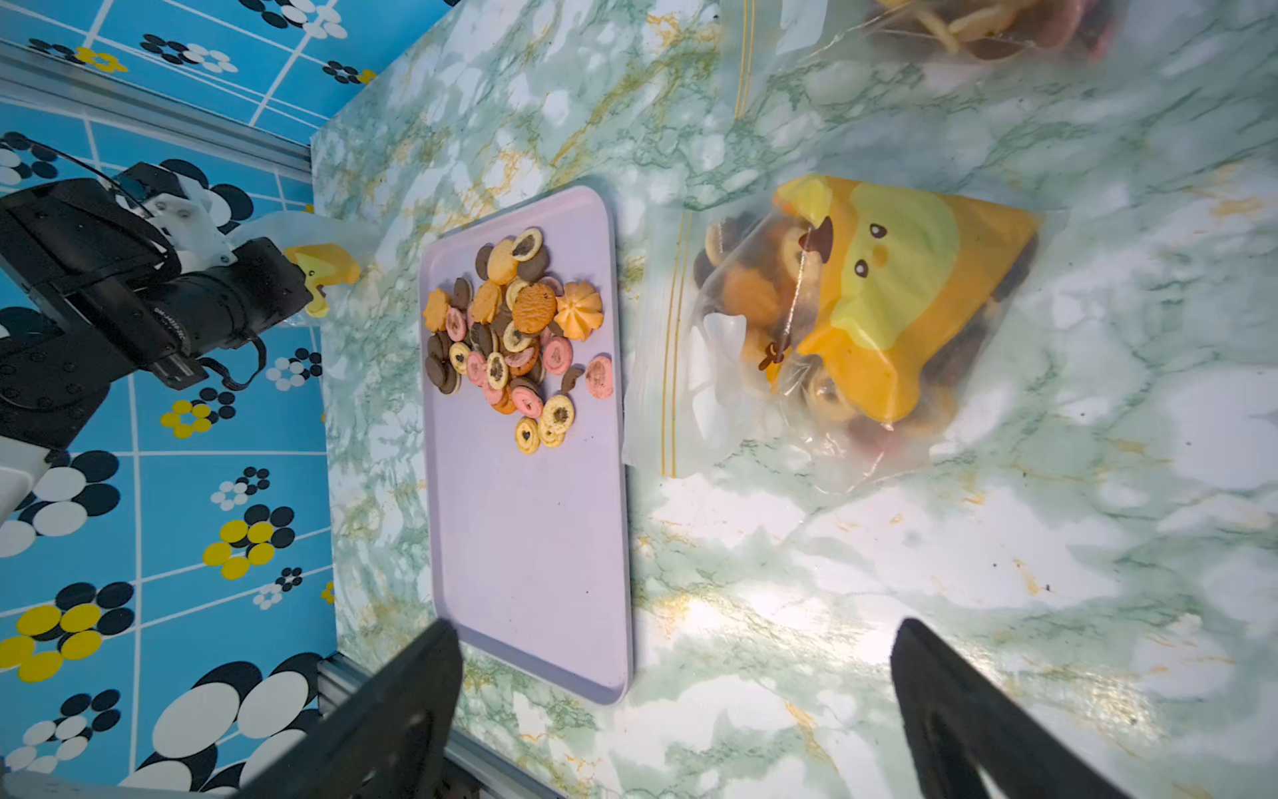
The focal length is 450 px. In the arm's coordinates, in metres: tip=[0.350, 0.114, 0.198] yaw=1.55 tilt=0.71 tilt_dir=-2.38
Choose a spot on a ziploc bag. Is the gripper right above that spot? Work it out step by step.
Ziploc bag: at (854, 281)
Where the gripper would land: (837, 491)
Error right in the picture ≈ 0.019 m
Error up in the picture ≈ 0.096 m
Picture right, in the arm's axes = (cos(yaw), sin(yaw)) = (cos(1.55), sin(1.55)) = (0.021, 1.000)
Picture up, in the arm's axes = (-sin(yaw), cos(yaw)) = (-1.000, 0.021)
Move = error right * picture right + error up * picture up = 0.019 * (0.021, 1.000) + 0.096 * (-1.000, 0.021) = (-0.096, 0.021) m
New position = tip + move = (0.350, 0.114) + (-0.096, 0.021) = (0.254, 0.135) m
Distance to move = sqrt((-0.096)^2 + 0.021^2) = 0.098 m
Lined up (within 0.02 m)? 0.098 >= 0.02, so no
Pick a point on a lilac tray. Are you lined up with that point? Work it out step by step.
Lilac tray: at (530, 547)
Where the gripper would land: (837, 491)
Error right in the picture ≈ -0.259 m
Error up in the picture ≈ -0.073 m
Picture right, in the arm's axes = (cos(yaw), sin(yaw)) = (cos(1.55), sin(1.55)) = (0.021, 1.000)
Picture up, in the arm's axes = (-sin(yaw), cos(yaw)) = (-1.000, 0.021)
Move = error right * picture right + error up * picture up = -0.259 * (0.021, 1.000) + (-0.073) * (-1.000, 0.021) = (0.068, -0.261) m
New position = tip + move = (0.350, 0.114) + (0.068, -0.261) = (0.418, -0.147) m
Distance to move = sqrt(0.068^2 + (-0.261)^2) = 0.270 m
Lined up (within 0.02 m)? 0.270 >= 0.02, so no
